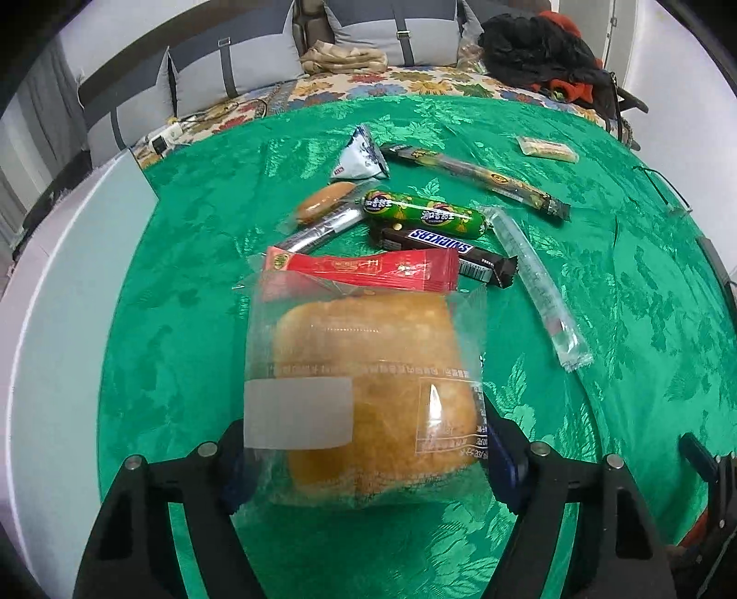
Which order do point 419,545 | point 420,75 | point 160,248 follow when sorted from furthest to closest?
point 420,75 → point 160,248 → point 419,545

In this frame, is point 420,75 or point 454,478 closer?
point 454,478

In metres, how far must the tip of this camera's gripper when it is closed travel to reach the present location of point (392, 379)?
0.040

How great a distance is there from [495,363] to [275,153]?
34.0cm

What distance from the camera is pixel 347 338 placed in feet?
0.330

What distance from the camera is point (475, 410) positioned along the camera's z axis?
0.301ft

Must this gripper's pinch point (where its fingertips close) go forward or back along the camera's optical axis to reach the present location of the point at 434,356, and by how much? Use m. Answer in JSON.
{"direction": "back", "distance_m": 0.031}

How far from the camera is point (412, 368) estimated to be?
96 mm

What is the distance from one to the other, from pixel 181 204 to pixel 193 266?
0.439 feet

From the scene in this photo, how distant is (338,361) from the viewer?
0.312 feet

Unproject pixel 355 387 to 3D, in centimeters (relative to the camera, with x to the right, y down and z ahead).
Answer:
(-0.5, 2.3, 9.1)

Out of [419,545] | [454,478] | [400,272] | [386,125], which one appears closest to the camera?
[454,478]

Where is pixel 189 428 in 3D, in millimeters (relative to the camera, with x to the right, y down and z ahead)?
(-122, 74, 150)

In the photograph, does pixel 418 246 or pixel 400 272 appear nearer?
pixel 400 272

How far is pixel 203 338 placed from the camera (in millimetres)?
182

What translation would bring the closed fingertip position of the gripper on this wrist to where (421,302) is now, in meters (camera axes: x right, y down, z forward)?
(0.021, -0.041, -0.015)

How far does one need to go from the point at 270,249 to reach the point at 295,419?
0.141m

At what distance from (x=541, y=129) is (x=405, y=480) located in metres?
0.519

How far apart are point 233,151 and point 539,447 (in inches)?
18.14

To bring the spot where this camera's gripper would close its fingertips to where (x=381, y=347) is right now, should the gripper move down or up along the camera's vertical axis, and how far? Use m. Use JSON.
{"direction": "up", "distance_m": 0.024}

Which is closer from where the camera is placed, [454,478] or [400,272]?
[454,478]

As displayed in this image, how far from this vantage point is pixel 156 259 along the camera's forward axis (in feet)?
0.763

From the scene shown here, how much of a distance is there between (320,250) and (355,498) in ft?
0.581

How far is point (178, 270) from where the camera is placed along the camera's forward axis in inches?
8.64

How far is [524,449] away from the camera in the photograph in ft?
0.234

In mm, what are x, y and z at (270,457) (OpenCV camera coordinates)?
(-31, 44, 77)

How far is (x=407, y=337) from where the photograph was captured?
0.337ft
